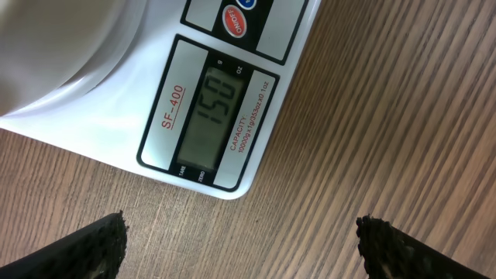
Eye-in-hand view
The display lies at roughly 131 mm from the camera.
To grasp the display, the gripper must open about 21 mm.
